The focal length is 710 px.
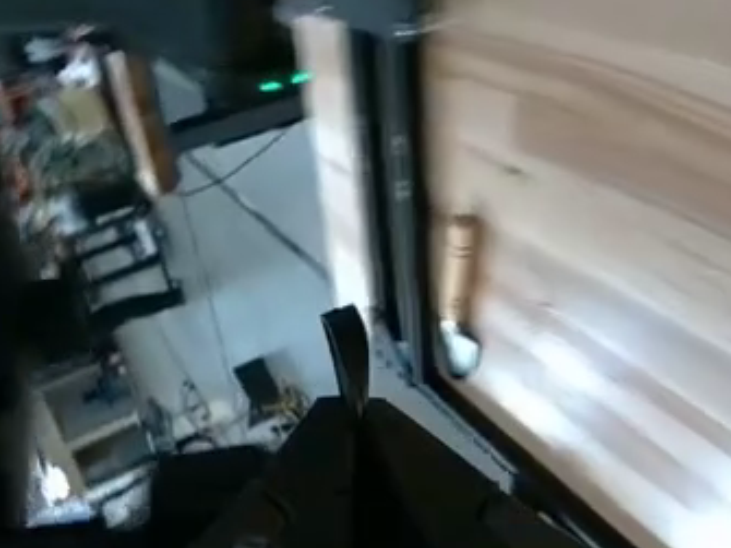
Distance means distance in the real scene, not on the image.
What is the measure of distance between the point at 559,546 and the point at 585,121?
0.358 meters

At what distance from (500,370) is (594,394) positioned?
0.327 feet

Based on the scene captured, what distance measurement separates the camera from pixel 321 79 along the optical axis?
2.074ft

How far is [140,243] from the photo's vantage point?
201.93 inches

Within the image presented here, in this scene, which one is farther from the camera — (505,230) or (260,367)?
(260,367)

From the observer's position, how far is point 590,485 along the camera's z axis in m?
0.508

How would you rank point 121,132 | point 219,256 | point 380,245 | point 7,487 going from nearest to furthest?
point 7,487, point 380,245, point 121,132, point 219,256

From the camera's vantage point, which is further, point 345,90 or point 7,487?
point 345,90

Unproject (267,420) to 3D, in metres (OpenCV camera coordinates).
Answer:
(-0.622, 0.918, 4.354)

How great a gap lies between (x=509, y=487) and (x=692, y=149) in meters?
0.315

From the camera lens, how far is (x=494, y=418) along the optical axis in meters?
0.592

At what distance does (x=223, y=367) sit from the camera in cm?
511.4

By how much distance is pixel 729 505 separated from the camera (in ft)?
1.307

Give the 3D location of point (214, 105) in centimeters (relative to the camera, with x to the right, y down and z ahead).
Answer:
(-37.2, -41.0, 172.7)

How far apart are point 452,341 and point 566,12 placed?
0.288m

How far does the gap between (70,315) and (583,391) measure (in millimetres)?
337

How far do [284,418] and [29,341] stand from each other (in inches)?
165.96

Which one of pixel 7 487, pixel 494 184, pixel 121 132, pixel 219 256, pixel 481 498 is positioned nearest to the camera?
pixel 481 498

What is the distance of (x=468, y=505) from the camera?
0.228 feet

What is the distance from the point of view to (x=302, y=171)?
2975 millimetres

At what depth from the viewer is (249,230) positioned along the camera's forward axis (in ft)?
12.512

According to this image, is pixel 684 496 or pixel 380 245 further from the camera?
pixel 380 245

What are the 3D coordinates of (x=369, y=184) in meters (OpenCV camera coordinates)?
(0.002, -0.073, 0.590)
